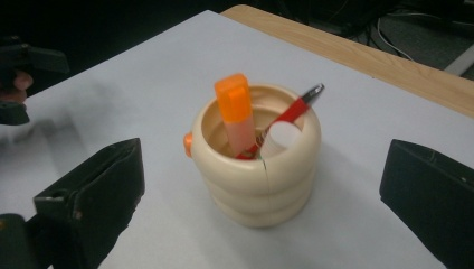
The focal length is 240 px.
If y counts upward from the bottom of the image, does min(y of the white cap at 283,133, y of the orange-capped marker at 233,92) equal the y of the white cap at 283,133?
yes
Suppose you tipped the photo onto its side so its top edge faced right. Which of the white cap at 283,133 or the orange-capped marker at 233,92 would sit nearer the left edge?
the white cap
